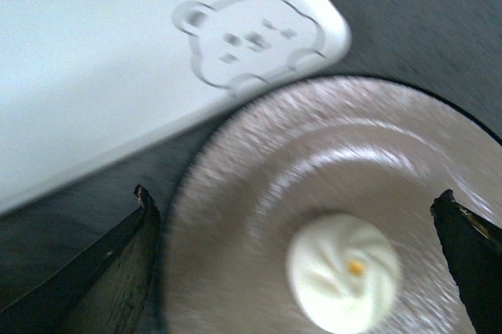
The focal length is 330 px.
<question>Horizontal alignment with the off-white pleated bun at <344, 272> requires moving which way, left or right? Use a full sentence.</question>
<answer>To reach the off-white pleated bun at <344, 272>, the hand has to go right.</answer>
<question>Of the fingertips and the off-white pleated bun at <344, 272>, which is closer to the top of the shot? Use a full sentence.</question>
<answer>The fingertips are nearer the top of the shot than the off-white pleated bun at <344, 272>.</answer>
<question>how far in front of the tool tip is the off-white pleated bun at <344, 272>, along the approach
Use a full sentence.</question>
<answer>The forward distance from the fingertips along the gripper's axis to the off-white pleated bun at <344, 272> is 4.1 cm.</answer>
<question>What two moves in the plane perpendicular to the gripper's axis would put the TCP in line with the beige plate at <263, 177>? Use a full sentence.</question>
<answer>The sideways and vertical offset from the gripper's axis to the beige plate at <263, 177> is 0.8 cm left and 4.7 cm down.</answer>
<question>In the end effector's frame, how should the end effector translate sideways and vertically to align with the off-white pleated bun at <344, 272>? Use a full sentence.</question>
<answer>In gripper coordinates, pointing the fingers straight at the off-white pleated bun at <344, 272> calls for a shift of 3.6 cm right and 8.2 cm down.</answer>
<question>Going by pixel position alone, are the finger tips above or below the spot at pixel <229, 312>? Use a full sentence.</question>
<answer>The finger tips appear above the spot at pixel <229, 312> in the picture.</answer>
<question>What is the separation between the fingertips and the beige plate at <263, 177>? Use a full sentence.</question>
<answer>The separation between the fingertips and the beige plate at <263, 177> measures 9.4 cm.</answer>
